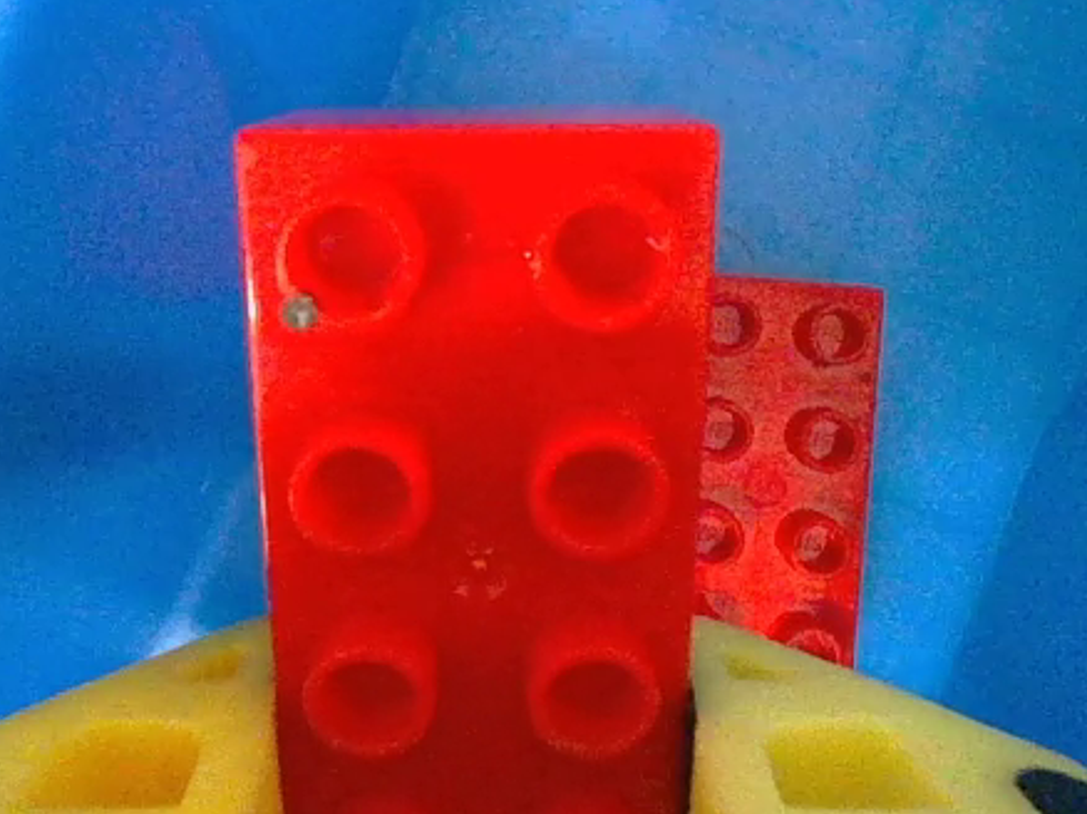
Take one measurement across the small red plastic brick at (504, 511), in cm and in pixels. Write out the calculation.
Actual size: about 3.0 cm
Opposite edges: (266, 511), (693, 511)
Size in the image = 693 - 266 = 427 px
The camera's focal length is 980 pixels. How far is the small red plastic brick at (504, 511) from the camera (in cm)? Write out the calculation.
Distance from the camera = focal length * actual size / size in the image = 980 * 3.0 / 427 = 6.9 cm
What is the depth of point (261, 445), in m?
0.068
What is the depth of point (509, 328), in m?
0.066
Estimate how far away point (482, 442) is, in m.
0.068
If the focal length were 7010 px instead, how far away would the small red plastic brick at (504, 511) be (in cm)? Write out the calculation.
Distance from the camera = focal length * actual size / size in the image = 7010 * 3.0 / 427 = 49.3 cm
